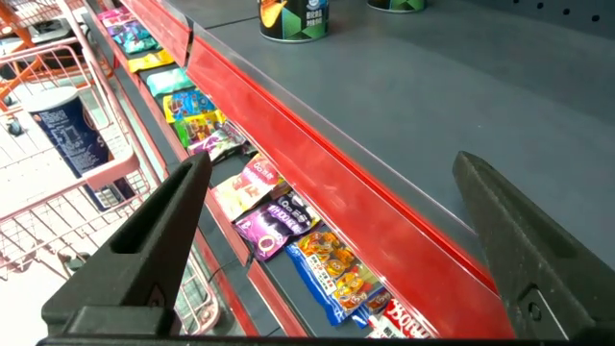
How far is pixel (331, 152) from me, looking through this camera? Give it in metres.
The depth is 0.180 m.

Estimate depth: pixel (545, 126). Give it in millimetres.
Estimated at 180 mm.

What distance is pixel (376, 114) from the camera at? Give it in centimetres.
19.1 cm or so.

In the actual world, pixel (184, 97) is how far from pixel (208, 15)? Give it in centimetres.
Close to 69.1 cm.

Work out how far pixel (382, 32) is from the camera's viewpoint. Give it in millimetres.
Approximately 289 mm.

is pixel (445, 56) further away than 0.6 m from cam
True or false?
false

